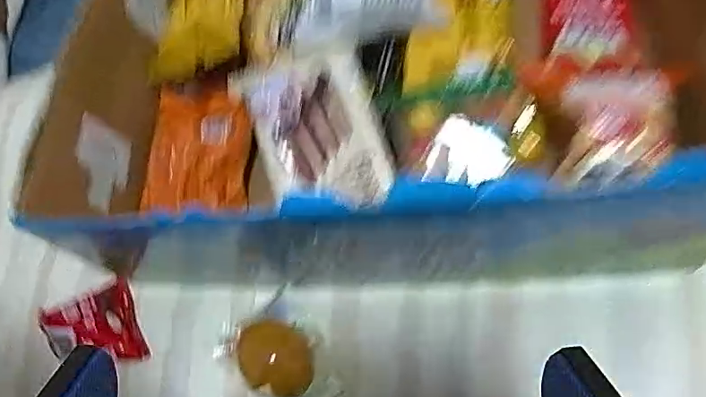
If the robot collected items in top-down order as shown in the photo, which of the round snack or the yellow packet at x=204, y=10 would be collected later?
the round snack

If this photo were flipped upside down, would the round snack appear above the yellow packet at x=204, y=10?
yes

